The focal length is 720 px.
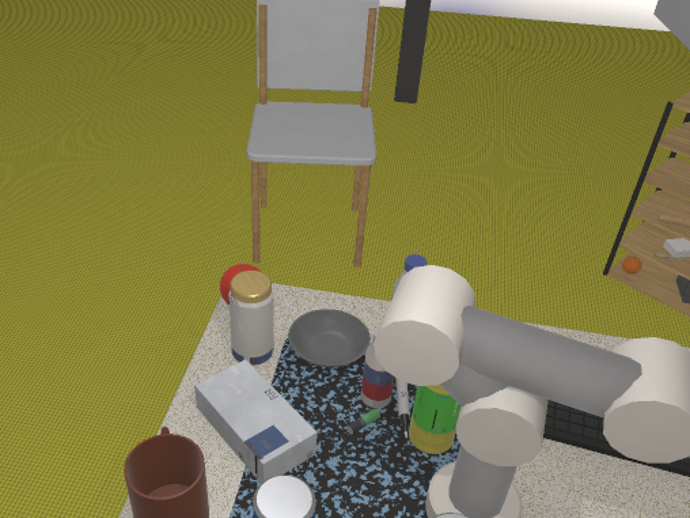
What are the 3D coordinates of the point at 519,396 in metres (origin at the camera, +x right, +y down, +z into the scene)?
(0.171, 0.136, 0.721)

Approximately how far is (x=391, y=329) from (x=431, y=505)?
0.282m

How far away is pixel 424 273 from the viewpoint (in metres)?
0.737

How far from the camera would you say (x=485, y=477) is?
78.9 cm

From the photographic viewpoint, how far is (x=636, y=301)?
2659mm

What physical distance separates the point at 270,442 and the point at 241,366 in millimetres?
139

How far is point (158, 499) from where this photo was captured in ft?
2.455

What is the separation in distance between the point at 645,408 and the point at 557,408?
0.334 m

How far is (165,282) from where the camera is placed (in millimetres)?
2566

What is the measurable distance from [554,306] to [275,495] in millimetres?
2035

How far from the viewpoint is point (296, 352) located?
1.042 metres

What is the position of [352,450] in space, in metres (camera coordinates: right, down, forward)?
(0.010, 0.254, 0.943)

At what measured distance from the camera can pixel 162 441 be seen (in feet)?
2.695

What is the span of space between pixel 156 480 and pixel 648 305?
221.3cm

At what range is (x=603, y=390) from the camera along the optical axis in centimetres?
70.2

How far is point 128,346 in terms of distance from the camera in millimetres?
2293

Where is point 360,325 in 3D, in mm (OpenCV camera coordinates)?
(23, 103, 1104)
